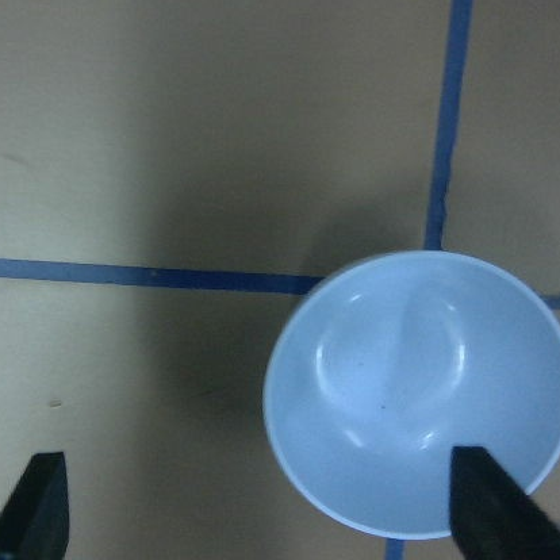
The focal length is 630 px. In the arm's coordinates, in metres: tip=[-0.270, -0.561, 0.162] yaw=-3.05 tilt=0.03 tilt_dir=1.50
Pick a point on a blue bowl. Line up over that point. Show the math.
Blue bowl: at (420, 353)
Spot straight below the gripper: (233, 302)
Error right in the image ~ 0.092 m
Error up in the image ~ -0.025 m
Image right, in the arm's axes = (cos(yaw), sin(yaw)) = (cos(-3.05), sin(-3.05)) = (-0.996, -0.091)
Image up, in the arm's axes = (-sin(yaw), cos(yaw)) = (0.091, -0.996)
Move = error right * image right + error up * image up = 0.092 * (-0.996, -0.091) + (-0.025) * (0.091, -0.996) = (-0.094, 0.017) m
Target = tip + move = (-0.270, -0.561) + (-0.094, 0.017) = (-0.364, -0.544) m
Distance to move = sqrt((-0.094)**2 + 0.017**2) = 0.096 m
Lined up to begin with (within 0.02 m)? 0.096 >= 0.02, so no
